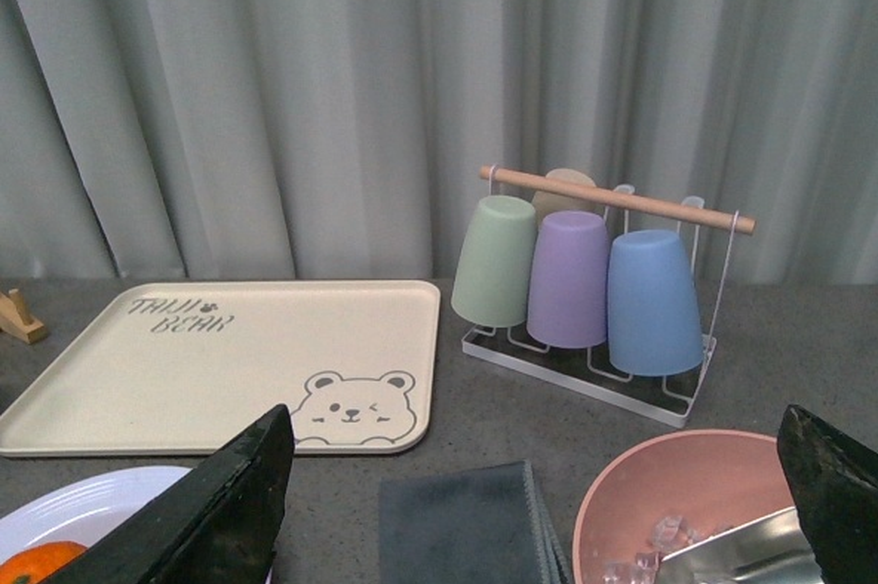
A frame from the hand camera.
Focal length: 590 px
How should the jaws travel relative to themselves to get to the pink bowl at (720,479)?
right by 0.153 metres, down by 0.235 metres, forward by 0.197 metres
The orange: lateral and vertical shift needed to align the TCP?
left by 0.266 metres, down by 0.241 metres
Tell me the distance from the camera to the orange.
0.341 metres
